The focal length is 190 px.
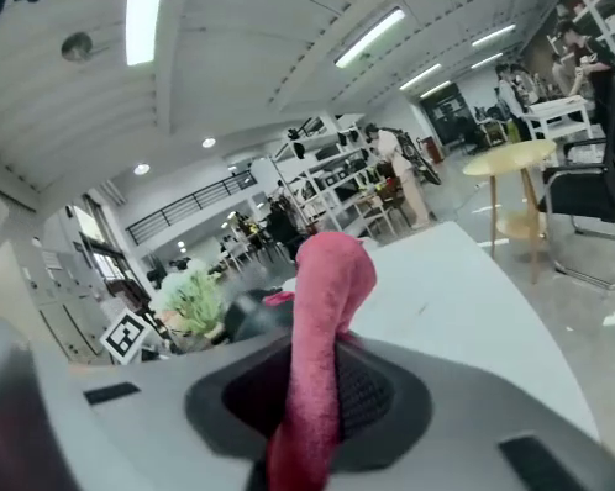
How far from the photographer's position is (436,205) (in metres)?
2.568

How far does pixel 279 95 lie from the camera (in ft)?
8.856

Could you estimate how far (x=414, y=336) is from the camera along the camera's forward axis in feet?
0.885

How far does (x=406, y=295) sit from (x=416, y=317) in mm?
70

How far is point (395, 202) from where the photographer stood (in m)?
2.465

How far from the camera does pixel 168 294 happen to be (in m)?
0.369

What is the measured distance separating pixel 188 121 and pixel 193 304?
3000mm

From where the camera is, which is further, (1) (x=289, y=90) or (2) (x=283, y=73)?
(1) (x=289, y=90)

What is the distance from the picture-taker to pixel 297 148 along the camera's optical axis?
2.441 m

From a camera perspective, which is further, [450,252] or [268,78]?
[268,78]

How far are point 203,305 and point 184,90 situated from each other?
8.643 ft

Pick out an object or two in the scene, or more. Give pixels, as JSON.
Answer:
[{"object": "clamped pink cloth", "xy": [325, 347]}]

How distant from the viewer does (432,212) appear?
7.827ft

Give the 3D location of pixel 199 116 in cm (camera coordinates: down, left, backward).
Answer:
(-191.4, 162.7, -222.0)

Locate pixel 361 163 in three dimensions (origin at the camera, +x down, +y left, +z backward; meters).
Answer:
(-1.695, -1.107, -3.565)

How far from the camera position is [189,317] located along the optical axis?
37.4cm

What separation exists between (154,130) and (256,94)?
163.7cm

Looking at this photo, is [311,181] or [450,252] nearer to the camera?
[450,252]
